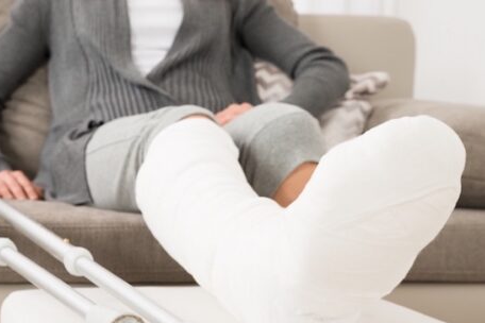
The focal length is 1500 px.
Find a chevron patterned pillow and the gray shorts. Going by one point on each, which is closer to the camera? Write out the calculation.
Chevron patterned pillow: pixel (335, 116), depth ≈ 272.8 cm
Gray shorts: pixel (249, 131), depth ≈ 225.8 cm
Compare the depths: 225.8 < 272.8
Closer: gray shorts
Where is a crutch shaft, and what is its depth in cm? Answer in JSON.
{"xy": [81, 264], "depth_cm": 196.4}
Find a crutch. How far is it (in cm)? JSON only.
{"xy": [76, 259], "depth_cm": 197.9}
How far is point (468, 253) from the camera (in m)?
2.324
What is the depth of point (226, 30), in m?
2.815
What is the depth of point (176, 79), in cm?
271.2
